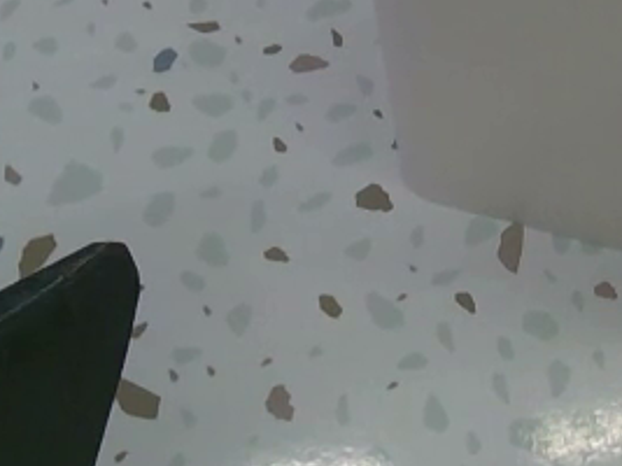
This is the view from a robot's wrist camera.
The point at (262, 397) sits 441 millimetres from the camera.
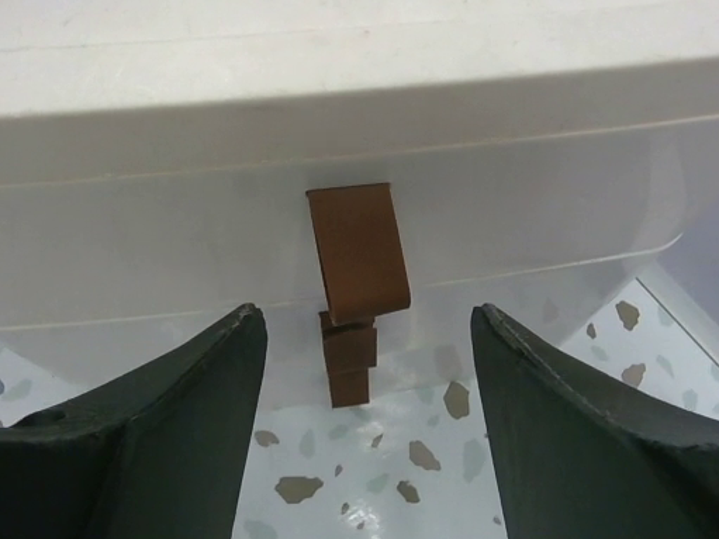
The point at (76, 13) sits 122 millimetres from the camera.
